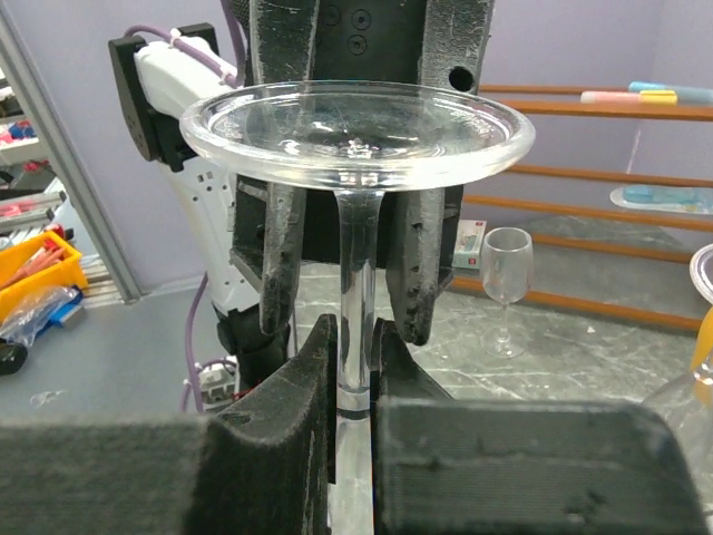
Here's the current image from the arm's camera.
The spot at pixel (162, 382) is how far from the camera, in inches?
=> I'd estimate 28.9 in.
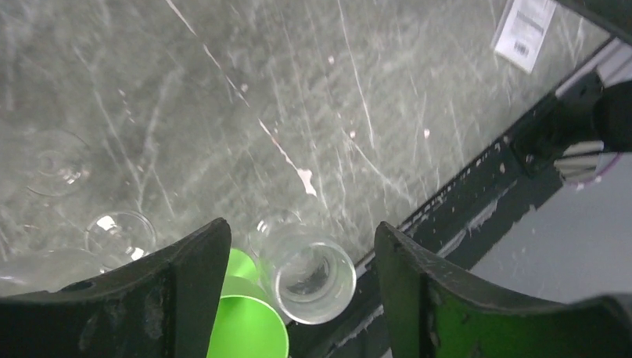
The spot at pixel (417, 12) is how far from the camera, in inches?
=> I'd estimate 17.5 in.
